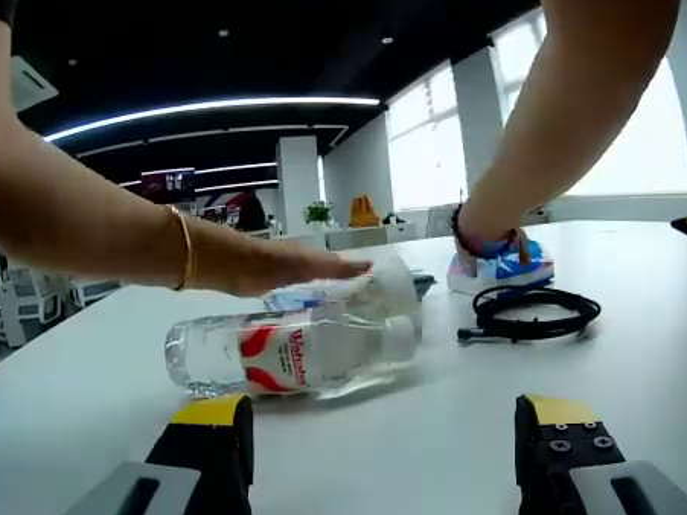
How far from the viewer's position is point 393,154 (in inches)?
212.93

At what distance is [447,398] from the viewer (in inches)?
7.40

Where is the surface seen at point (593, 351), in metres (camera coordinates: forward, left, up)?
(0.191, -0.193, -0.077)

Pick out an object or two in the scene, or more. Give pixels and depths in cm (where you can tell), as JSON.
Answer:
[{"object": "white table", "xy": [413, 473], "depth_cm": 12.7}, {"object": "clear water bottle", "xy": [291, 354]}, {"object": "blue packet", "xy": [508, 268], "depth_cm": 36.9}, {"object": "coiled black cable", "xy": [532, 310]}]

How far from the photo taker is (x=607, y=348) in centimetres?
18.8

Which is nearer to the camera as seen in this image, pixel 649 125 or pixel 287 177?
pixel 649 125

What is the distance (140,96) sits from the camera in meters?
3.397

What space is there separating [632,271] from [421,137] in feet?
15.167

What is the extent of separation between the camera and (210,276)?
0.218 meters

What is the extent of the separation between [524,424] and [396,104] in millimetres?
5791

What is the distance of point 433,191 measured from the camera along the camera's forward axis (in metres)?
4.437

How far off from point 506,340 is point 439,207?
2.703m

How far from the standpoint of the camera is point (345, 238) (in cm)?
401.0

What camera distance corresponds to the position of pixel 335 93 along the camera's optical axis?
4.716 meters

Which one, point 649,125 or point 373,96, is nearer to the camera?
point 649,125

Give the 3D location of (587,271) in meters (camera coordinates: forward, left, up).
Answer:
(0.425, -0.400, -0.027)

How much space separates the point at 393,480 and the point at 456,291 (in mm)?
351

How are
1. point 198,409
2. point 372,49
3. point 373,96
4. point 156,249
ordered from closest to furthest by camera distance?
point 198,409 → point 156,249 → point 372,49 → point 373,96
